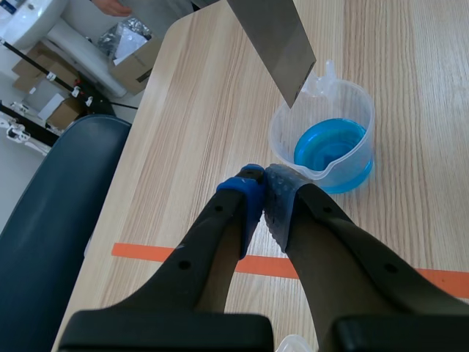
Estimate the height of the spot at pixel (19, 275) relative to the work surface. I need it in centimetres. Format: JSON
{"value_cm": 3.5}

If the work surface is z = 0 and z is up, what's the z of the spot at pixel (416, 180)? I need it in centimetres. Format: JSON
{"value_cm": 0.0}

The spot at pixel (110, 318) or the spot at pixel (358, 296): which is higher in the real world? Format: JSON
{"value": "spot at pixel (110, 318)"}

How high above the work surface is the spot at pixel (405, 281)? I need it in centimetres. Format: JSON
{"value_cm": 21.9}

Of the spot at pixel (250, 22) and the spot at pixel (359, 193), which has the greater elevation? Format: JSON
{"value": "spot at pixel (250, 22)"}

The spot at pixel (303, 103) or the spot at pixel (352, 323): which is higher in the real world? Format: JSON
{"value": "spot at pixel (352, 323)"}

